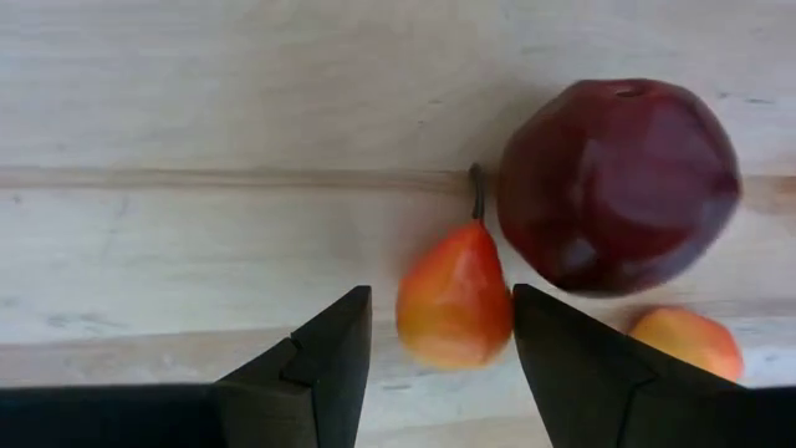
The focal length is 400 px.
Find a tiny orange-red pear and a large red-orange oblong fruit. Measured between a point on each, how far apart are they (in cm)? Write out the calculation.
Tiny orange-red pear: at (454, 300), depth ≈ 9.8 cm
Large red-orange oblong fruit: at (689, 336), depth ≈ 12.9 cm
Offset across the image ≈ 8.3 cm
Depth offset = 12.9 - 9.8 = 3.1 cm
Straight-line distance = √(offset across the image² + depth offset²) = √(8.3² + 3.1²) = 8.9 cm
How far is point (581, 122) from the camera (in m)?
0.07
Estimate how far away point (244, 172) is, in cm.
10.1
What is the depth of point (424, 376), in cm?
14.0
